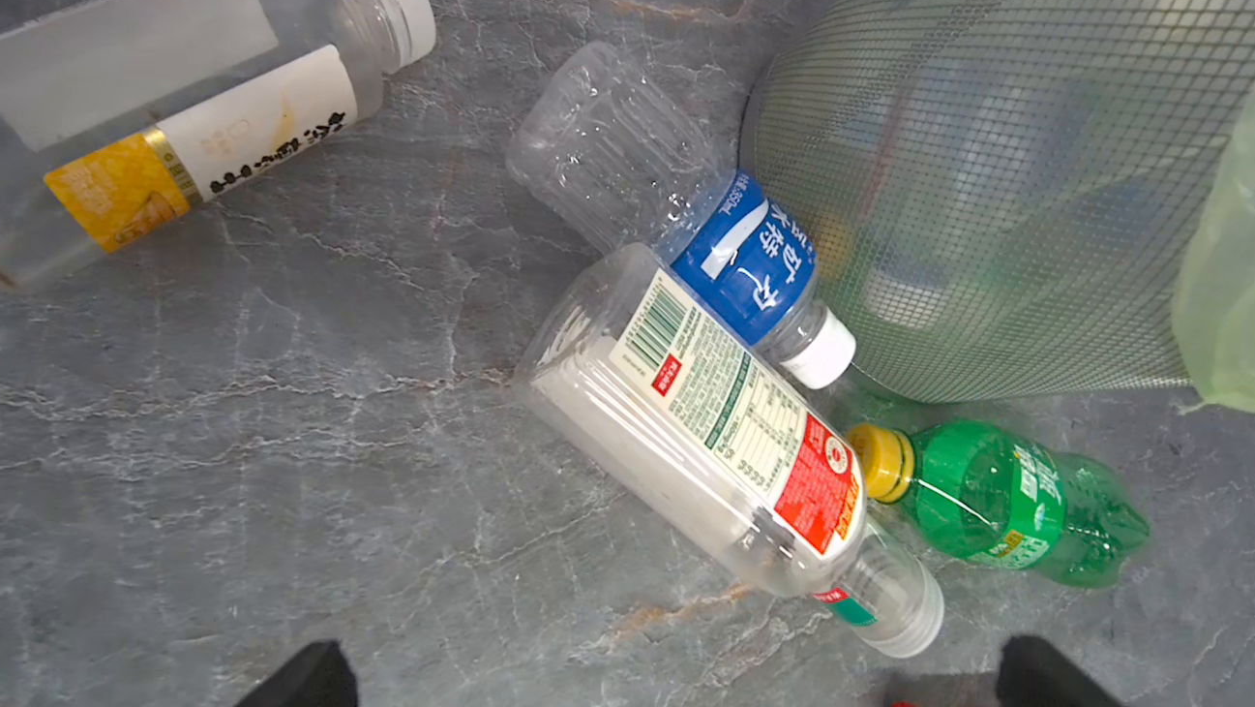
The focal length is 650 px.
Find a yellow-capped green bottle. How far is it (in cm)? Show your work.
Location: (1008, 503)
Edge pixels: (972, 561), (1016, 436)
Size in the image = √((1016 - 972)² + (561 - 436)²) = 133 px
Real size ≈ 5.8 cm
Depth = focal length · real size / size in the image = 650 · 5.8 / 133 = 28.3 cm
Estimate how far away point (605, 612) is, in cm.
25.8
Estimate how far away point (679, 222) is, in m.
0.25
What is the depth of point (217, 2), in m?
0.19
